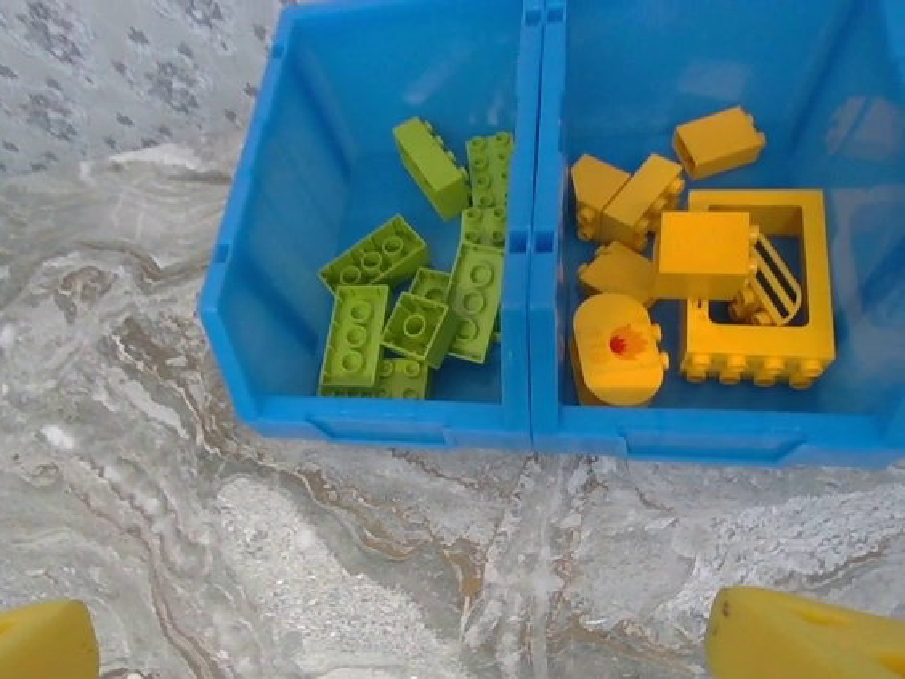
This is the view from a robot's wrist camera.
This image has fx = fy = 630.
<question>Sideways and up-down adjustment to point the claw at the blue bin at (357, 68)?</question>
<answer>In the wrist camera view, aligning the jaws with the blue bin at (357, 68) takes a move of 2.2 cm to the left and 8.5 cm up.</answer>
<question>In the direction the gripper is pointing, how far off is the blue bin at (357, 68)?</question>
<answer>The fingertips would draw even with the blue bin at (357, 68) after a forward move of 36.2 cm.</answer>
